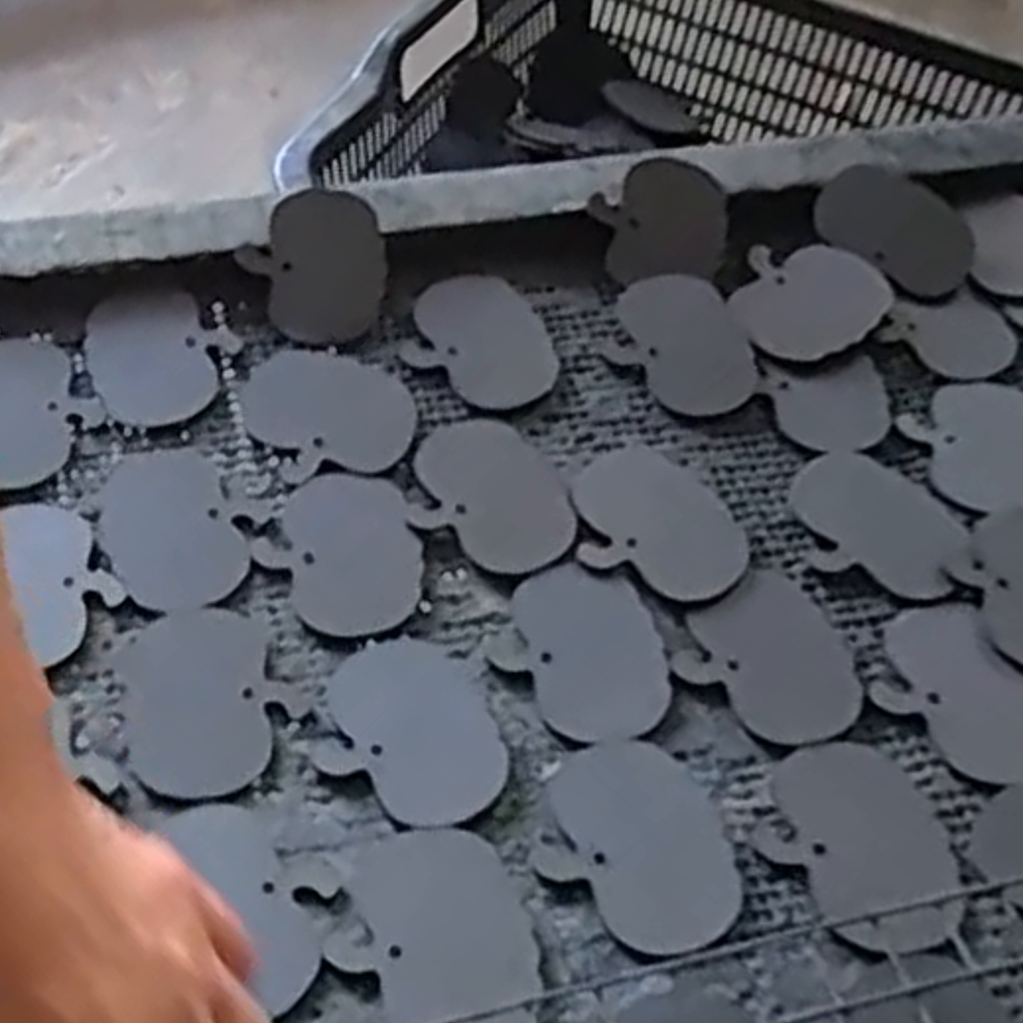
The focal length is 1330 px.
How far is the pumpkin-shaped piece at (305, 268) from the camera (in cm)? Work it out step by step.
Opposite edges: (313, 188), (313, 347)
Physical size: about 7.7 cm
Size in the image = 347 - 188 = 159 px
Depth = focal length * physical size / size in the image = 1330 * 7.7 / 159 = 64.4 cm
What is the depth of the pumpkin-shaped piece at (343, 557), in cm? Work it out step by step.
Opposite edges: (351, 475), (351, 641)
Physical size: about 7.1 cm
Size in the image = 641 - 475 = 166 px
Depth = focal length * physical size / size in the image = 1330 * 7.1 / 166 = 56.9 cm
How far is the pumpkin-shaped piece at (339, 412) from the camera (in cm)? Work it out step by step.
Opposite edges: (240, 411), (417, 411)
Physical size: about 8.2 cm
Size in the image = 417 - 240 = 177 px
Depth = focal length * physical size / size in the image = 1330 * 8.2 / 177 = 61.6 cm
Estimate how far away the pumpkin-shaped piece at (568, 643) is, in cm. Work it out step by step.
Opposite edges: (487, 656), (667, 657)
Physical size: about 7.3 cm
Size in the image = sqrt((667 - 487)^2 + (657 - 656)^2) = 180 px
Depth = focal length * physical size / size in the image = 1330 * 7.3 / 180 = 53.9 cm
